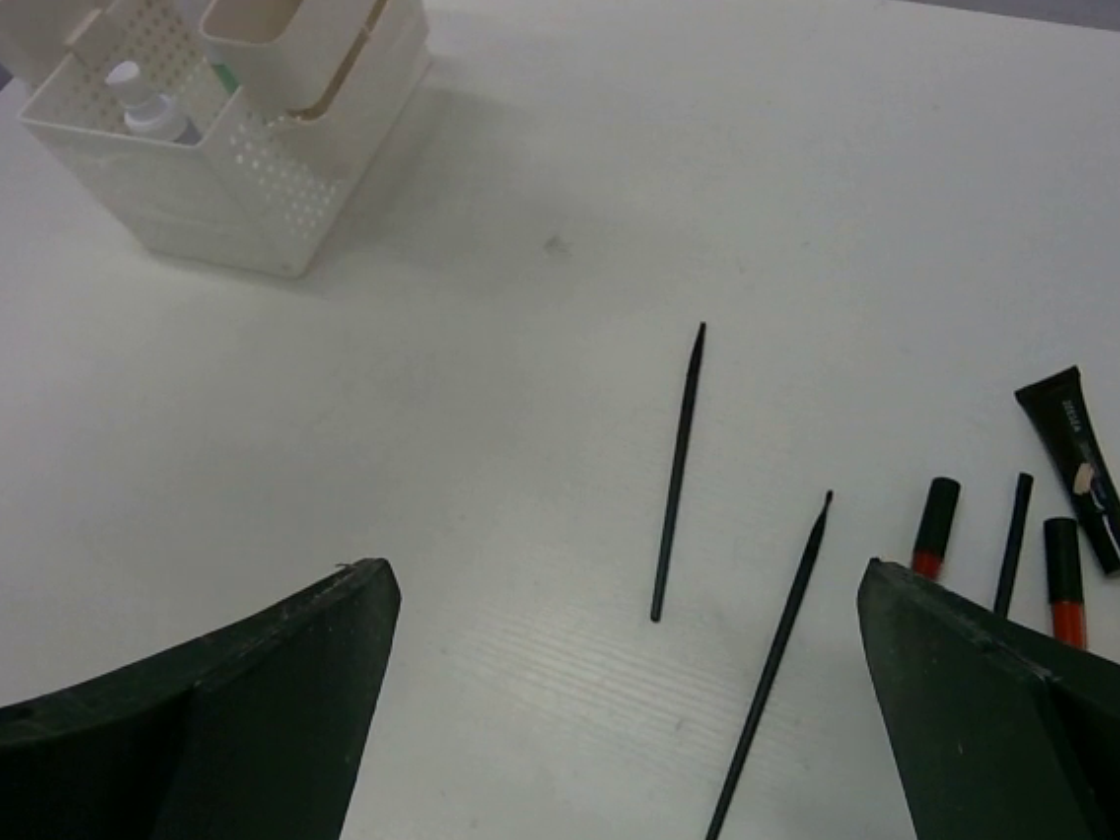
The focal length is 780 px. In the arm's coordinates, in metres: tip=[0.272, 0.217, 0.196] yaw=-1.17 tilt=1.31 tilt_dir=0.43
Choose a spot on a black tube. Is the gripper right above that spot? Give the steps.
Black tube: pixel (1077, 444)
Going straight down, the gripper lands at: (683, 725)
Gap right in the image ≈ 0.178 m
Gap up in the image ≈ 0.113 m
Image right, in the arm's axes = (cos(yaw), sin(yaw)) = (cos(-1.17), sin(-1.17)) = (0.390, -0.921)
Image up, in the arm's axes = (-sin(yaw), cos(yaw)) = (0.921, 0.390)
Move = gap right × image right + gap up × image up = 0.178 × (0.390, -0.921) + 0.113 × (0.921, 0.390) = (0.173, -0.120) m
New position = tip + move = (0.272, 0.217) + (0.173, -0.120) = (0.445, 0.097) m
Length of the move = √(0.173² + (-0.120)²) = 0.211 m
Lined up (within 0.02 m)? 0.211 ≥ 0.02, so no
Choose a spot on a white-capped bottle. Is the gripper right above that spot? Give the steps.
White-capped bottle: pixel (127, 85)
Going straight down, the gripper lands at: (683, 725)
Gap right in the image ≈ -0.263 m
Gap up in the image ≈ 0.294 m
Image right, in the arm's axes = (cos(yaw), sin(yaw)) = (cos(-1.17), sin(-1.17)) = (0.390, -0.921)
Image up, in the arm's axes = (-sin(yaw), cos(yaw)) = (0.921, 0.390)
Move = gap right × image right + gap up × image up = -0.263 × (0.390, -0.921) + 0.294 × (0.921, 0.390) = (0.168, 0.357) m
New position = tip + move = (0.272, 0.217) + (0.168, 0.357) = (0.440, 0.574) m
Length of the move = √(0.168² + 0.357²) = 0.395 m
Lined up (within 0.02 m)? 0.395 ≥ 0.02, so no
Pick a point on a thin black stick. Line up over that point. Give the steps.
Thin black stick: pixel (1010, 545)
Going straight down, the gripper lands at: (683, 725)
Gap right in the image ≈ 0.146 m
Gap up in the image ≈ 0.073 m
Image right, in the arm's axes = (cos(yaw), sin(yaw)) = (cos(-1.17), sin(-1.17)) = (0.390, -0.921)
Image up, in the arm's axes = (-sin(yaw), cos(yaw)) = (0.921, 0.390)
Move = gap right × image right + gap up × image up = 0.146 × (0.390, -0.921) + 0.073 × (0.921, 0.390) = (0.124, -0.106) m
New position = tip + move = (0.272, 0.217) + (0.124, -0.106) = (0.396, 0.111) m
Length of the move = √(0.124² + (-0.106)²) = 0.163 m
Lined up to begin with (within 0.02 m)? 0.163 ≥ 0.02, so no
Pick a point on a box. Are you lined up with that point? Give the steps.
Box: pixel (233, 186)
Going straight down, the gripper lands at: (683, 725)
Gap right in the image ≈ -0.218 m
Gap up in the image ≈ 0.255 m
Image right, in the arm's axes = (cos(yaw), sin(yaw)) = (cos(-1.17), sin(-1.17)) = (0.390, -0.921)
Image up, in the arm's axes = (-sin(yaw), cos(yaw)) = (0.921, 0.390)
Move = gap right × image right + gap up × image up = -0.218 × (0.390, -0.921) + 0.255 × (0.921, 0.390) = (0.150, 0.300) m
New position = tip + move = (0.272, 0.217) + (0.150, 0.300) = (0.422, 0.517) m
Length of the move = √(0.150² + 0.300²) = 0.335 m
Lined up (within 0.02 m)? 0.335 ≥ 0.02, so no
